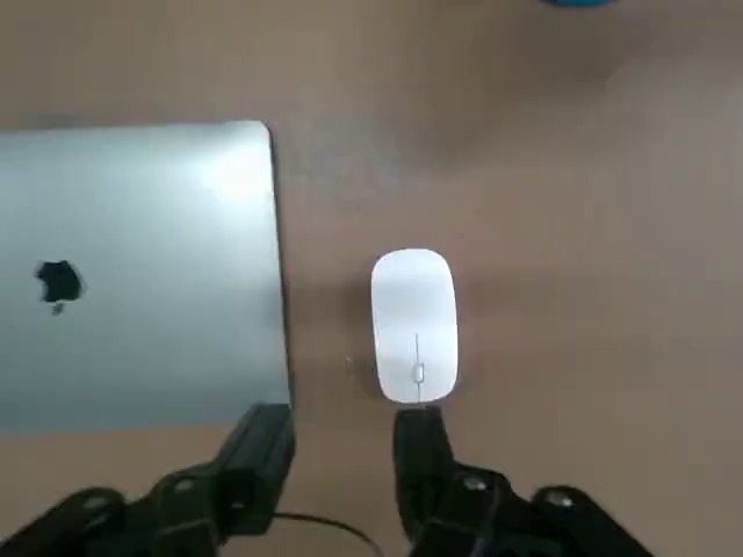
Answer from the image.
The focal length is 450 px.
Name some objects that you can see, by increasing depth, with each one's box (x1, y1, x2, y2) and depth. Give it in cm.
silver laptop: [0, 122, 289, 432], 31.2 cm
white computer mouse: [372, 248, 459, 403], 31.9 cm

